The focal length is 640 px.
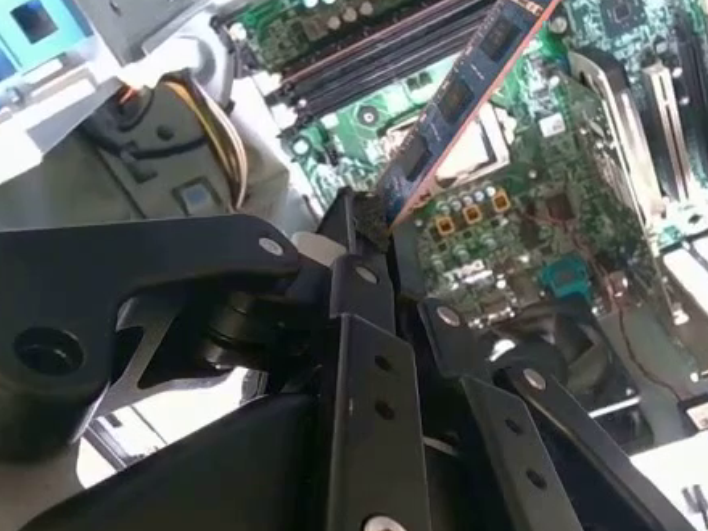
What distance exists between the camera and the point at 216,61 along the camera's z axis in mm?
360

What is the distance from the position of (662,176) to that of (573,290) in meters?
0.086

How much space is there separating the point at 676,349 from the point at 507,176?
0.136 m

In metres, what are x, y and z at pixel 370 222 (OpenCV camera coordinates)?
(0.004, -0.010, 0.149)

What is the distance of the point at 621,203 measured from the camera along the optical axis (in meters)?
0.343

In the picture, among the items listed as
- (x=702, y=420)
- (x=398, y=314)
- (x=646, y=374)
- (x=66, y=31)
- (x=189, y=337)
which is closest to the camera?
(x=189, y=337)

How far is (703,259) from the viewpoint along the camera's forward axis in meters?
0.396

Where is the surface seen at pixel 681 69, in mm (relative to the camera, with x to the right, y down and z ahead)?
(179, -107, 348)

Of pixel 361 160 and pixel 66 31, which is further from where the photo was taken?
pixel 361 160

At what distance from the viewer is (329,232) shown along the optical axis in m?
0.147

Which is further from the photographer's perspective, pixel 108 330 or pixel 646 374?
pixel 646 374

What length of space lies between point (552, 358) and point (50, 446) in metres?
0.307

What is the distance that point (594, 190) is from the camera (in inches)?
15.53

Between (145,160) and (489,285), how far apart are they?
0.774 ft

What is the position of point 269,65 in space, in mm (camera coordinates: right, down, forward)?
(-47, -111, 351)

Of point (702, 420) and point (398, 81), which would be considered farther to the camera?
point (398, 81)

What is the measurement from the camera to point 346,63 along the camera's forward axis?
34.4 centimetres

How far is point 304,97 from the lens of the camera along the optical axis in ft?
1.161

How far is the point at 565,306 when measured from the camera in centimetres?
36.7

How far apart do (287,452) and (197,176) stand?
33.7 cm

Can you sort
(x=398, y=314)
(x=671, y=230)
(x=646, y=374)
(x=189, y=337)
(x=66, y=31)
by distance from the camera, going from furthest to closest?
(x=671, y=230)
(x=646, y=374)
(x=66, y=31)
(x=398, y=314)
(x=189, y=337)

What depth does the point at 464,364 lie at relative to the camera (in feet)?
0.362

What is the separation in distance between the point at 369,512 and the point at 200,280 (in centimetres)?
4.4
